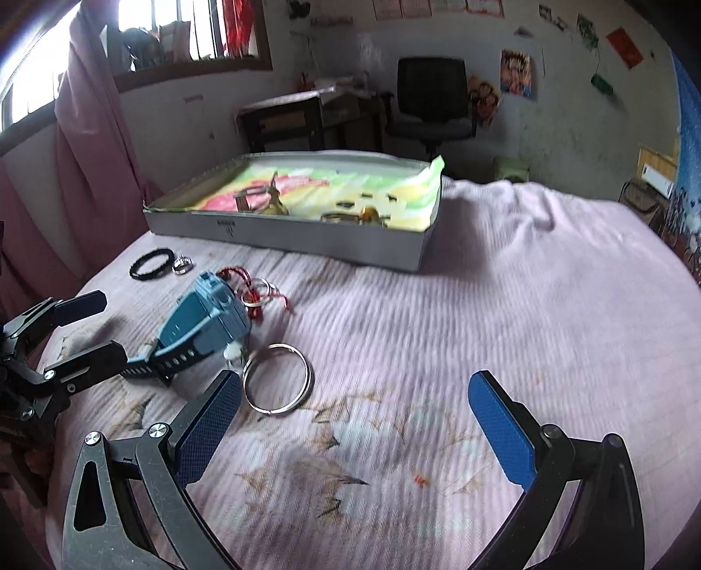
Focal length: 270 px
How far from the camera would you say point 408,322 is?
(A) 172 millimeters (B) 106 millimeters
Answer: (A)
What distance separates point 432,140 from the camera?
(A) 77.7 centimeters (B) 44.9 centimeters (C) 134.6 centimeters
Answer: (C)
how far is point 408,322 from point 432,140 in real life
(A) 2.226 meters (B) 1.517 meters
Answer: (B)
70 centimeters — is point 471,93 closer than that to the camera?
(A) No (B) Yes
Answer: (A)
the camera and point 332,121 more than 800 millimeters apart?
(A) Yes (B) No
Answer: (A)
